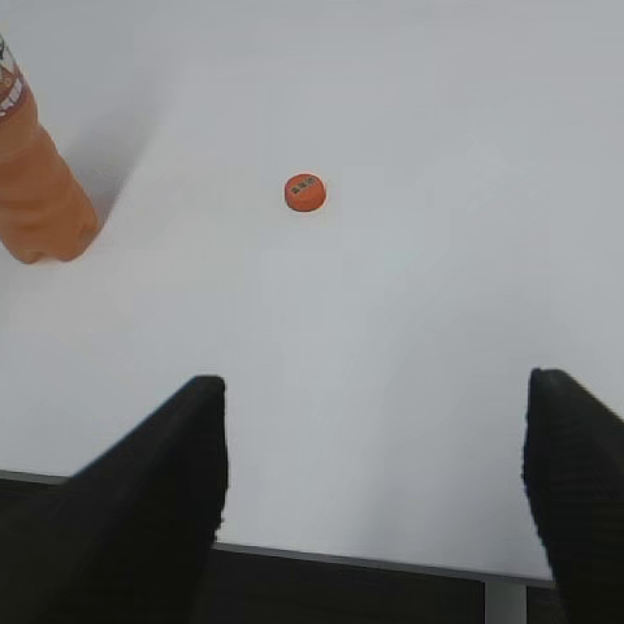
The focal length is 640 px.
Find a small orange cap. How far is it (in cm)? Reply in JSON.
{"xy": [303, 189], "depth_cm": 45.5}
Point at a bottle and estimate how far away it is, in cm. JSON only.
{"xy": [40, 213], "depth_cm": 40.1}
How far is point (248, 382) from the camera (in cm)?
38.0
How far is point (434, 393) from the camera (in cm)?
37.5
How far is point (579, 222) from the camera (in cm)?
45.0
